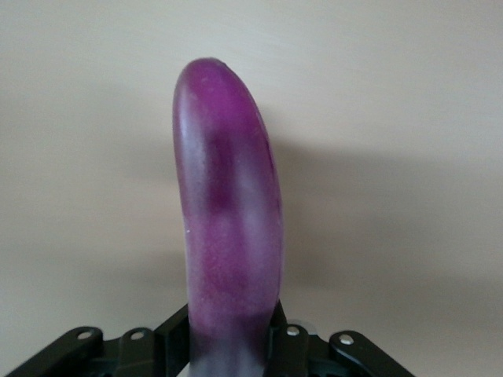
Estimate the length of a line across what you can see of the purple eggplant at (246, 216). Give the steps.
Actual span ≈ 3.6 cm
Endpoints: (184, 220), (282, 214)
Apparent span = √((282 − 184)² + (220 − 214)²) = 98 px
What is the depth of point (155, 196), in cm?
20.7
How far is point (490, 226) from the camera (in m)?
0.217
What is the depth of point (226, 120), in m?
0.096
